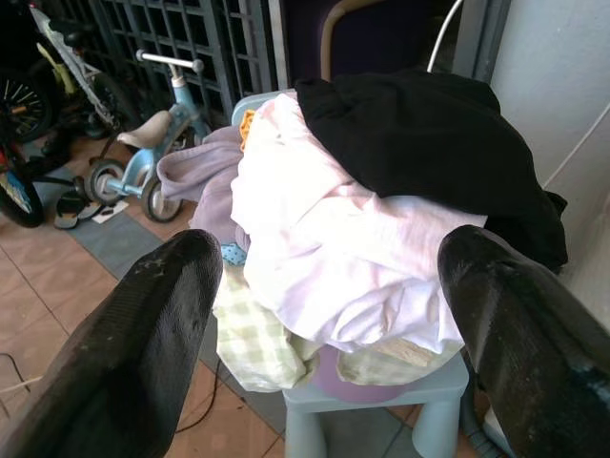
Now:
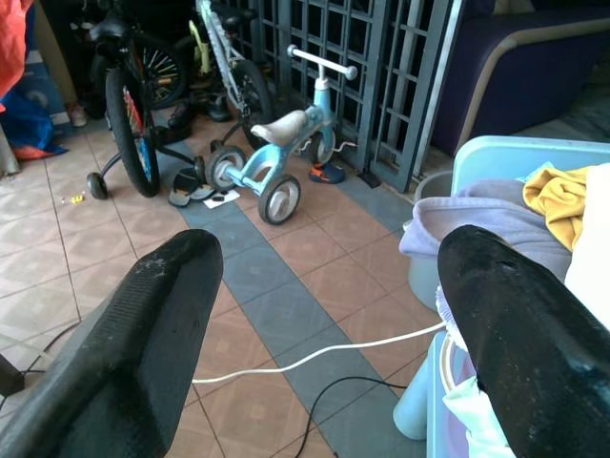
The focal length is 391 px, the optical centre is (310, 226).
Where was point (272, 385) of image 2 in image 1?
hidden
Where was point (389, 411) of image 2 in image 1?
hidden
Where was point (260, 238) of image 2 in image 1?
[153, 237]
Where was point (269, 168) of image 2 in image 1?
[147, 171]
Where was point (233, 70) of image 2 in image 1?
[93, 85]
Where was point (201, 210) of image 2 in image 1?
[91, 227]
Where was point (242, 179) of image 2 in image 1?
[124, 188]
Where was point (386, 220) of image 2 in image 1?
hidden
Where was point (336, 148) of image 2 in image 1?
hidden
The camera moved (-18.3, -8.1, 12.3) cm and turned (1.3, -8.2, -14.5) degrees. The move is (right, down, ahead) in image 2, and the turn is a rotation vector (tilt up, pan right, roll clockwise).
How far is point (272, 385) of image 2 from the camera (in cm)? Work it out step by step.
Match in image 1: hidden, so can't triangulate
Depth ≈ 92.8 cm
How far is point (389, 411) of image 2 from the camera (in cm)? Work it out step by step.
Match in image 1: hidden, so can't triangulate
Depth ≈ 88.9 cm
